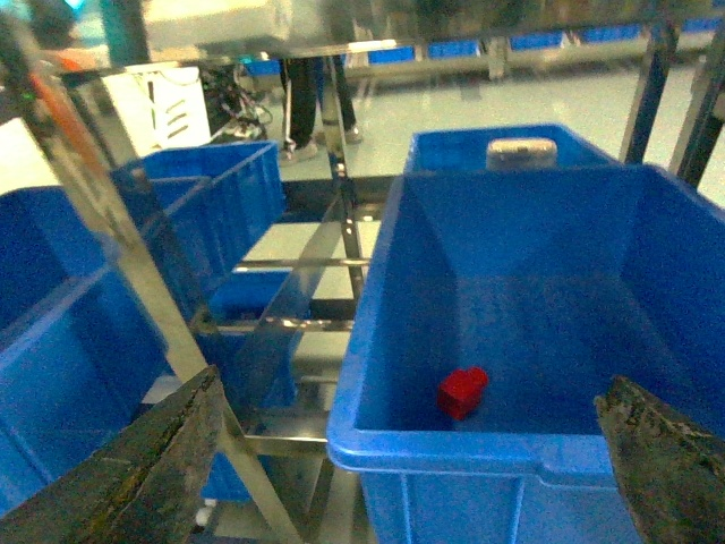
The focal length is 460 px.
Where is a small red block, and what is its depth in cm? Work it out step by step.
Position in the image: (461, 391)
Opposite edges: (446, 413), (476, 367)
Apparent size = √((476 - 446)² + (413 - 367)²) = 55 px
Actual size ≈ 5.8 cm
Distance from the camera = focal length × actual size / apparent size = 460 × 5.8 / 55 = 48.5 cm
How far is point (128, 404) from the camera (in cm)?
52.0
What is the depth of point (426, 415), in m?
0.493
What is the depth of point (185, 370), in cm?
42.3
